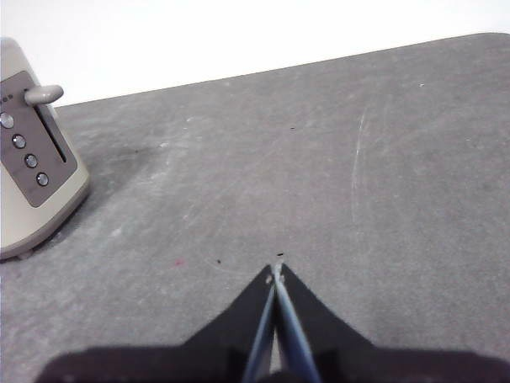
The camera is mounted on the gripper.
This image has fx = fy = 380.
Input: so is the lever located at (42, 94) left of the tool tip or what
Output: Yes.
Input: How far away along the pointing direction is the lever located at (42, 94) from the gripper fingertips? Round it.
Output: It's 26 centimetres.
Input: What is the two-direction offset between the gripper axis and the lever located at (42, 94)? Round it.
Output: It's 21 centimetres to the left and 4 centimetres up in the gripper's frame.
